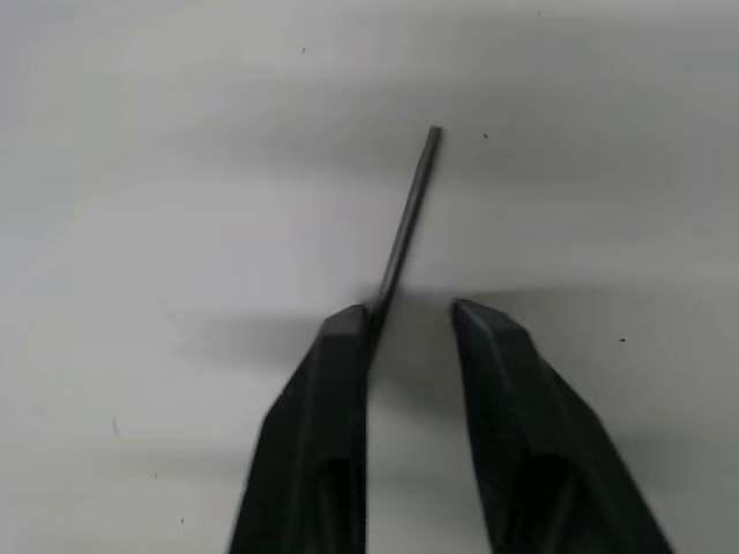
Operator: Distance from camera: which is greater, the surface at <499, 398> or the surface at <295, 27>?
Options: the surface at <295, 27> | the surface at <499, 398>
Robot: the surface at <295, 27>
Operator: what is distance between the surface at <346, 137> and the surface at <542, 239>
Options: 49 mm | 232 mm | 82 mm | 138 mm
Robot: 49 mm
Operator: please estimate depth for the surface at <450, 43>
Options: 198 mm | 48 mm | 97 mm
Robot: 97 mm
